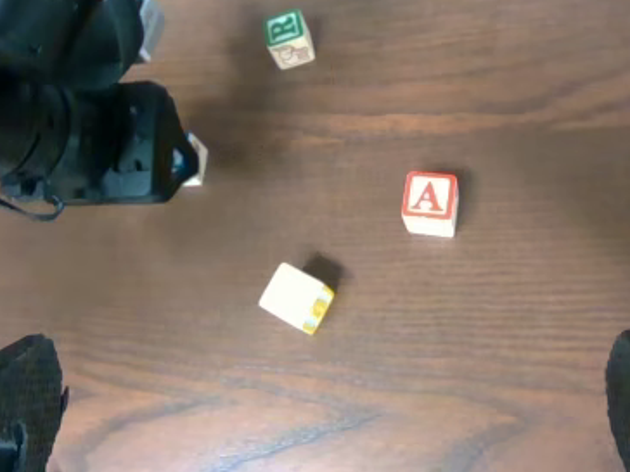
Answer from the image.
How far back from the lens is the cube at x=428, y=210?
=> 33.8 centimeters
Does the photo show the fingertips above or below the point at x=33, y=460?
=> above
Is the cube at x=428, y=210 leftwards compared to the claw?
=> no
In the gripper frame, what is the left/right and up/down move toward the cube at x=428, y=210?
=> right by 6.0 centimeters, then down by 9.0 centimeters
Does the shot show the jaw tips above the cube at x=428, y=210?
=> no
